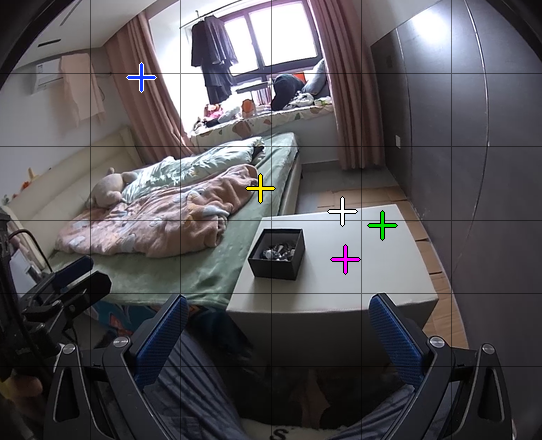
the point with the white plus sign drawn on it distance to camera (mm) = 632
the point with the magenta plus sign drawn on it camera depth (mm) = 471
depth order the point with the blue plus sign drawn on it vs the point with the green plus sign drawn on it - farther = point with the blue plus sign drawn on it
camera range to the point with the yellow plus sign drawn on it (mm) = 916
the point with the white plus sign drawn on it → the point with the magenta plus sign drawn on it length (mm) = 206
